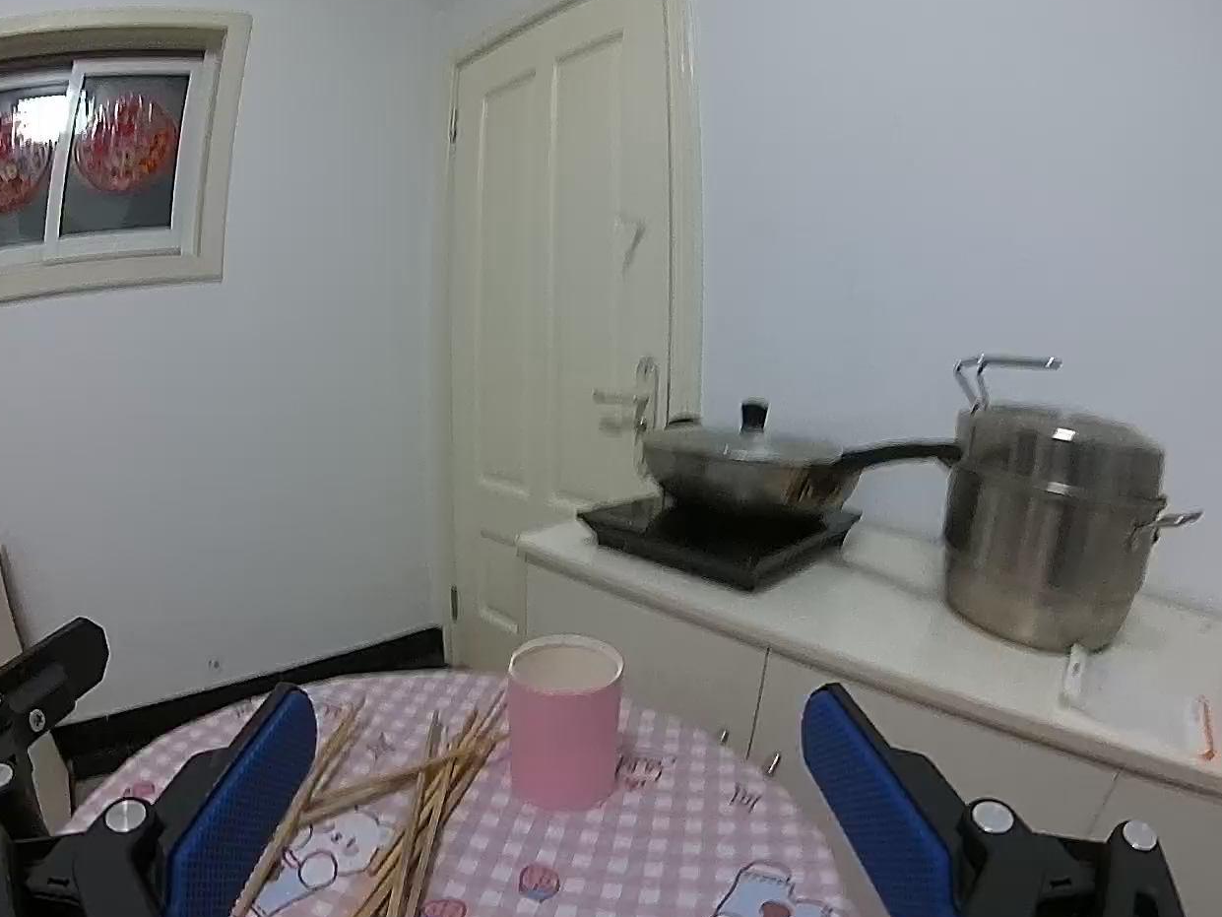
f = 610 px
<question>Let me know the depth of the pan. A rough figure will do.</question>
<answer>70 centimeters</answer>
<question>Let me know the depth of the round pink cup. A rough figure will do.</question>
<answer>38 centimeters</answer>
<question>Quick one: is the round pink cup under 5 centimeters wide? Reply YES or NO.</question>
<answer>NO</answer>
